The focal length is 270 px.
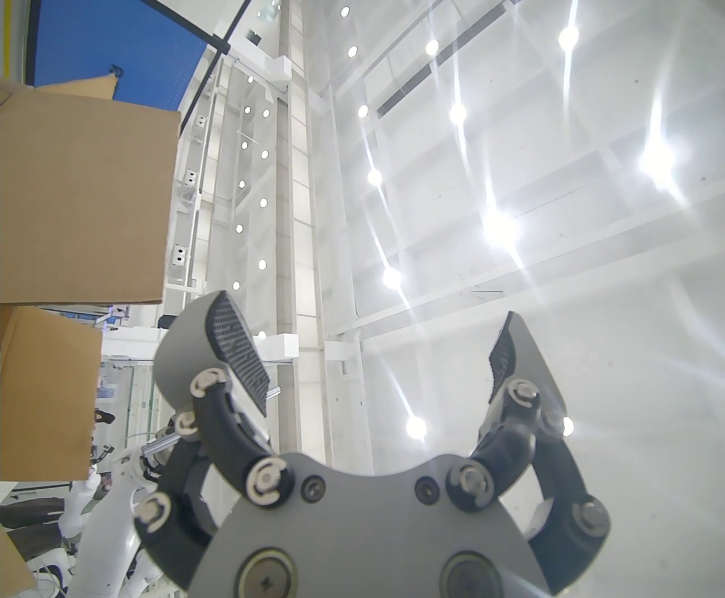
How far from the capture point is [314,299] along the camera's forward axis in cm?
863.1

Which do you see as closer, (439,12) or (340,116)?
(439,12)

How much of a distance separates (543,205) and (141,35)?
632.0 cm

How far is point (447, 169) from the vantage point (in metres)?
6.660

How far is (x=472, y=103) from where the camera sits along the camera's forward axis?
20.733 ft

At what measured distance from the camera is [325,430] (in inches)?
314.87

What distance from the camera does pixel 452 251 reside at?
6.532m

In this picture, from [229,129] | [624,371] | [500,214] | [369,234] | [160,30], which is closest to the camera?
[160,30]

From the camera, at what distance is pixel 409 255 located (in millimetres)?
7241

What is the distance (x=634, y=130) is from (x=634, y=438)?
5537mm

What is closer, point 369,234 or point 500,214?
point 500,214

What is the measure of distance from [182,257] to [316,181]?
544.9cm

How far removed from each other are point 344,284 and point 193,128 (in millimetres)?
8817

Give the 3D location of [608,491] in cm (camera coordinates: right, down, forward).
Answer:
(440.1, 356.3, 453.0)

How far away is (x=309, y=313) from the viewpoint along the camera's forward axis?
8.404 m

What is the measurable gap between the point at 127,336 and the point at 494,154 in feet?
32.219

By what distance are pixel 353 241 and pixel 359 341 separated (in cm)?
309.6

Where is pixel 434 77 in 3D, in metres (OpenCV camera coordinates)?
(1.728, -5.914, 6.963)

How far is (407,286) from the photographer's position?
7.227 meters

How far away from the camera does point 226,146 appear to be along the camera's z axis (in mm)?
10876

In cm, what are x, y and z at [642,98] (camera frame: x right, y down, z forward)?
(499.0, -368.2, 429.1)

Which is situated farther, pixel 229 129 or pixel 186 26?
pixel 229 129

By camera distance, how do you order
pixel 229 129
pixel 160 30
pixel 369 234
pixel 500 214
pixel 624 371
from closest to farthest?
1. pixel 160 30
2. pixel 624 371
3. pixel 500 214
4. pixel 369 234
5. pixel 229 129
